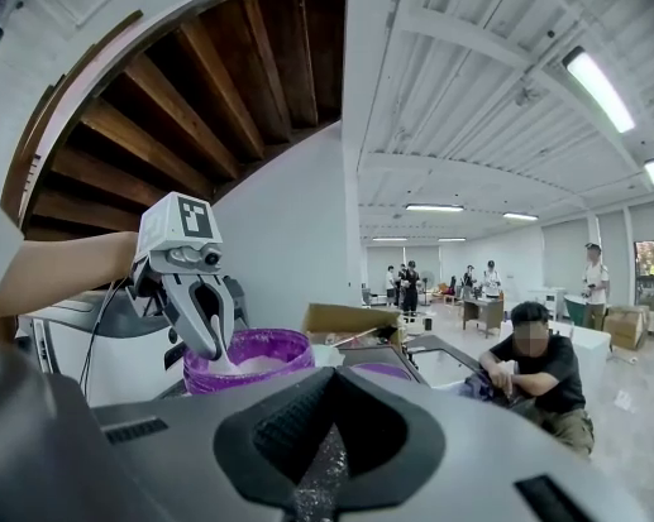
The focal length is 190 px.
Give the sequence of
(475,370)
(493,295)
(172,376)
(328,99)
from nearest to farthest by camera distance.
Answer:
(172,376) < (475,370) < (328,99) < (493,295)

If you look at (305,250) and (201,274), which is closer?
(201,274)

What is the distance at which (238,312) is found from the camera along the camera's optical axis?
121.6 cm

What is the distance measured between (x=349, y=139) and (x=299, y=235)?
105.4 cm

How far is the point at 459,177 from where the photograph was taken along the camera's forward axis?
2.419 m

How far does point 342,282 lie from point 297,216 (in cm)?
67.0

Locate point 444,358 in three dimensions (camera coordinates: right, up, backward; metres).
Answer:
(0.784, -0.644, -1.048)

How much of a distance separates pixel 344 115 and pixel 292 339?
1698 mm

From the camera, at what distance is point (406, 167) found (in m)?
2.235

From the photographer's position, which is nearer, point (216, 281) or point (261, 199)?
point (216, 281)

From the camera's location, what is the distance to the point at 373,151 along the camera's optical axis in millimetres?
2197

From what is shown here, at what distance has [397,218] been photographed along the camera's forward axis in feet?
13.051

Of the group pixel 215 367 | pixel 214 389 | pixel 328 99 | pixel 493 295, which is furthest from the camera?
pixel 493 295

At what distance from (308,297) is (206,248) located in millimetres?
1383

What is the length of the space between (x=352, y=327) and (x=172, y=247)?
1.034m

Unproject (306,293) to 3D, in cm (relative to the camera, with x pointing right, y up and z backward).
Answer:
(-16.9, -27.3, -156.2)

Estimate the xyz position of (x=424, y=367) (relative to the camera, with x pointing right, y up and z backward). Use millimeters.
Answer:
(603, -655, -995)

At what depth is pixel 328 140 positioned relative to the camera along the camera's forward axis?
1632 mm

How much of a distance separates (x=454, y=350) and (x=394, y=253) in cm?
424.7

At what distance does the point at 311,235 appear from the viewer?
1.591 m

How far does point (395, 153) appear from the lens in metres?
2.214

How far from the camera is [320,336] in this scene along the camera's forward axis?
1052mm

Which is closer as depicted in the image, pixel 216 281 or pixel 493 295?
pixel 216 281
